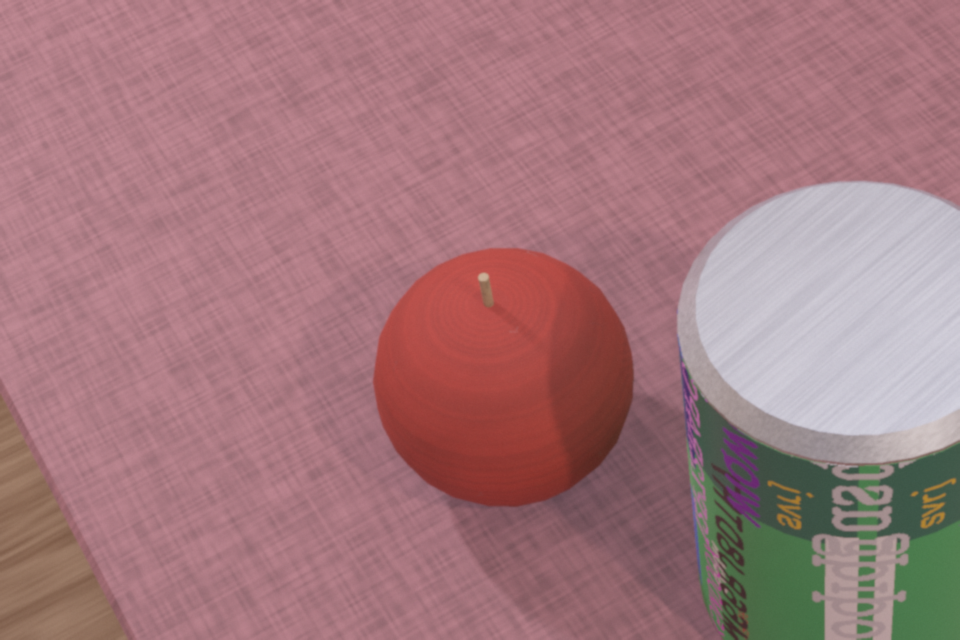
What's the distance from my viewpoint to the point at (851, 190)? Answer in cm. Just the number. 44.7
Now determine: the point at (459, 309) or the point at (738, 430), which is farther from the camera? point at (459, 309)
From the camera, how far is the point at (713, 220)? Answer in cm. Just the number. 59.0
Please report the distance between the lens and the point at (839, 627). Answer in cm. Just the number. 46.2
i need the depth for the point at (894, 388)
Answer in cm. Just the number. 41.5
